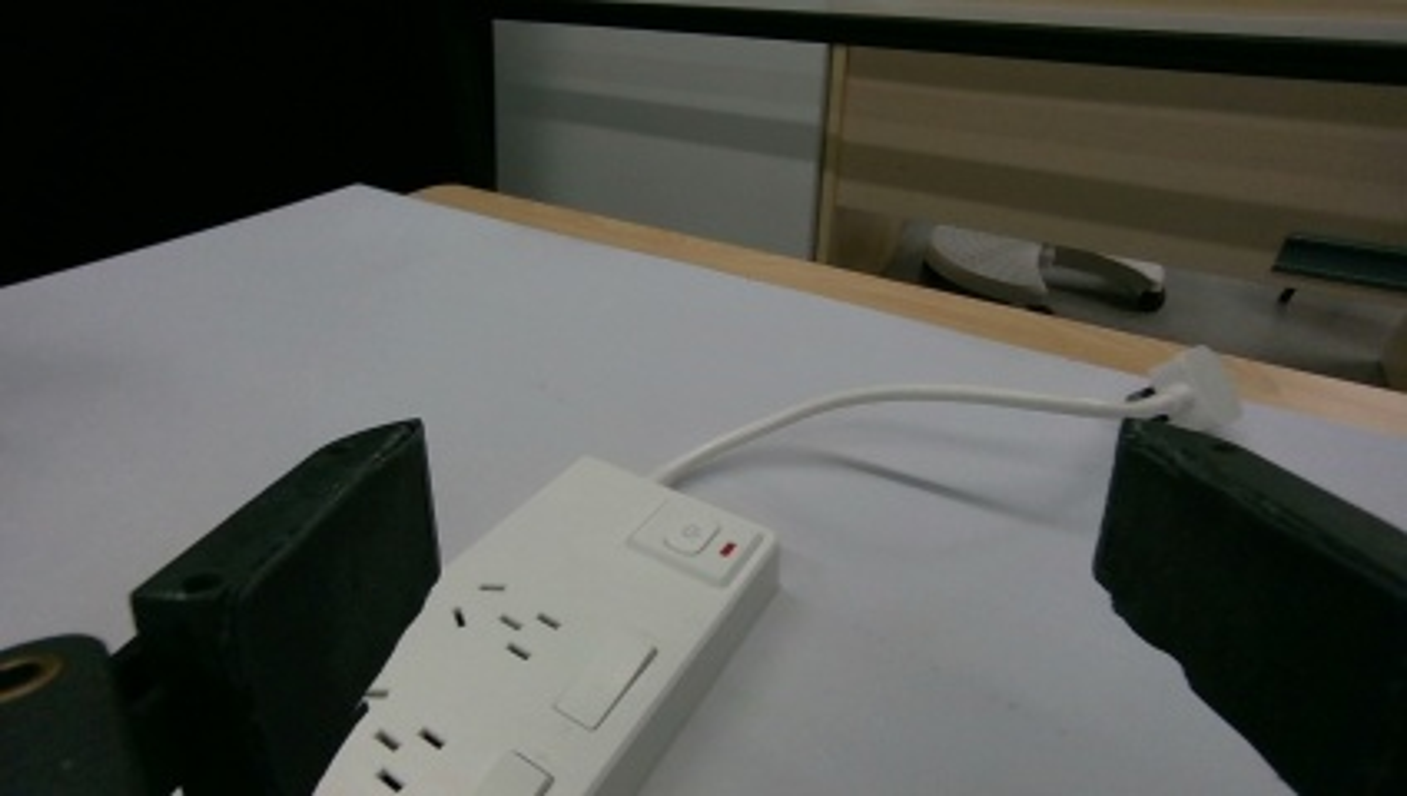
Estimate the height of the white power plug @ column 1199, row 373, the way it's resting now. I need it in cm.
4.1 centimeters

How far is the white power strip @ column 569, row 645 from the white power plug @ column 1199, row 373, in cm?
28.6 centimeters

